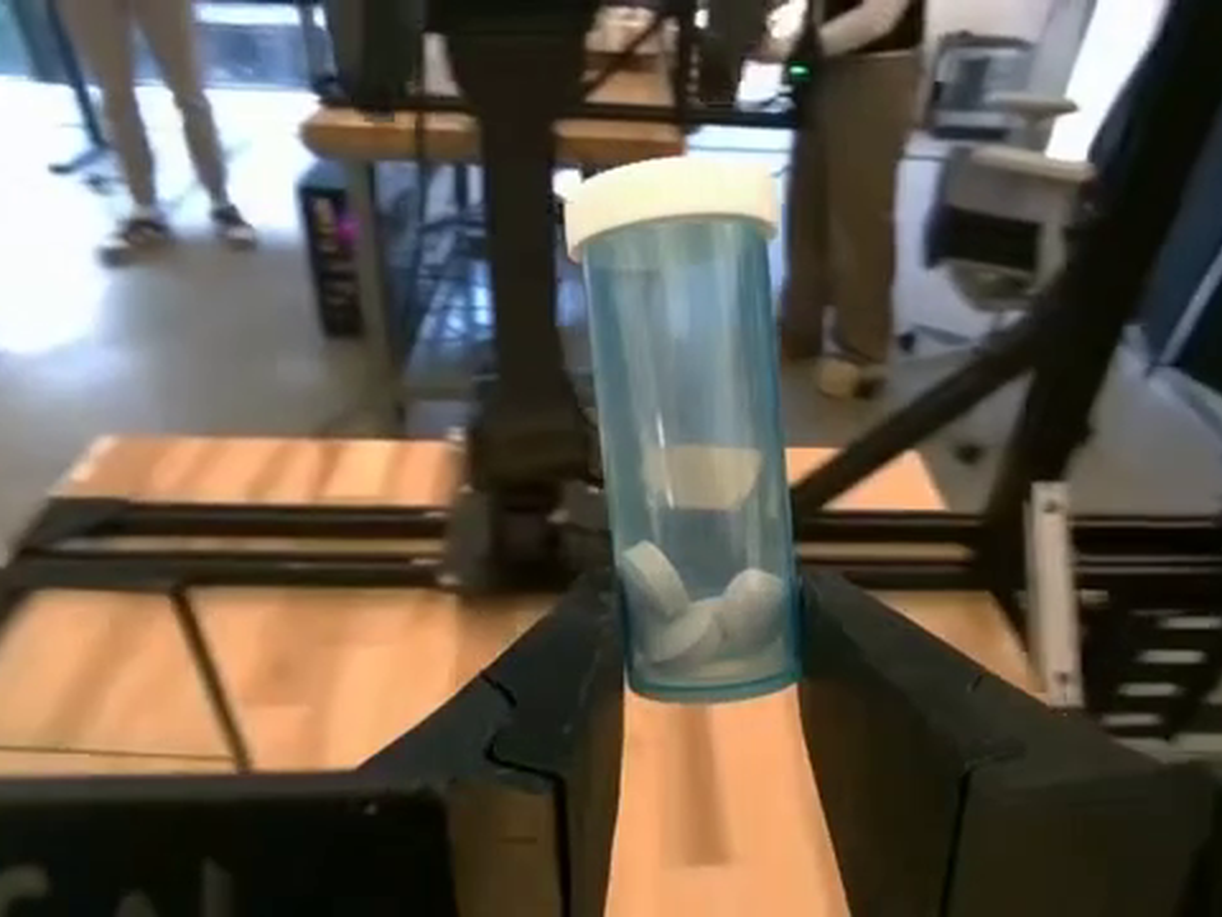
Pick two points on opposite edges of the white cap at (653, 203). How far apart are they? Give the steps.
True size ≈ 2.5 cm
Endpoints: (566, 214), (776, 190)
Size in pixels = √((776 − 566)² + (214 − 190)²) = 211 px
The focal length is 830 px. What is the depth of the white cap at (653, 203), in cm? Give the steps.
Distance = focal length × true size ÷ size in pixels = 830 × 2.5 ÷ 211 = 9.8 cm
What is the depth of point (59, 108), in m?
4.16
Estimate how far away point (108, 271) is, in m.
2.93
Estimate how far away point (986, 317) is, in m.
2.35
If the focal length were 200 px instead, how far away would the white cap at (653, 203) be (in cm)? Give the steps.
Distance = focal length × true size ÷ size in pixels = 200 × 2.5 ÷ 211 = 2.4 cm
